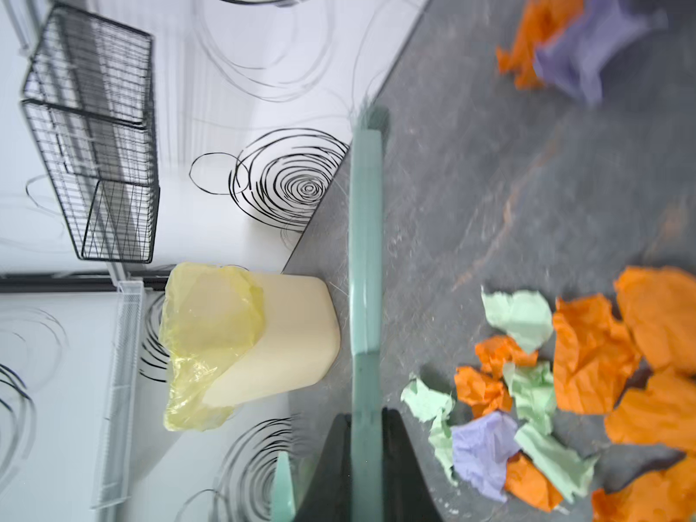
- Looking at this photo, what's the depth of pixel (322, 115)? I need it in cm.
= 54.6
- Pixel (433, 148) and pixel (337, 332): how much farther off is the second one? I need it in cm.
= 20.0
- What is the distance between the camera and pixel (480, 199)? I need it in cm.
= 29.6
